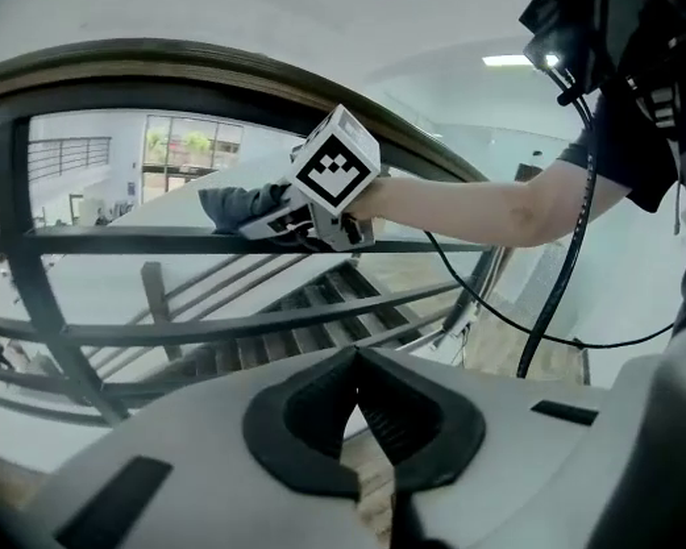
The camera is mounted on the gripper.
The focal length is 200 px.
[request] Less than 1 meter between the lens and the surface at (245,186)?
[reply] no
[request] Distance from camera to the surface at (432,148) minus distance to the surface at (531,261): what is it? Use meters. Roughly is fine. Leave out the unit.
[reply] -1.7
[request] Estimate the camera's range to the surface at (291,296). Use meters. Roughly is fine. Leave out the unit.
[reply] 2.0
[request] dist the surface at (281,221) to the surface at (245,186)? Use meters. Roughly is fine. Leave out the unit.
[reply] 1.5
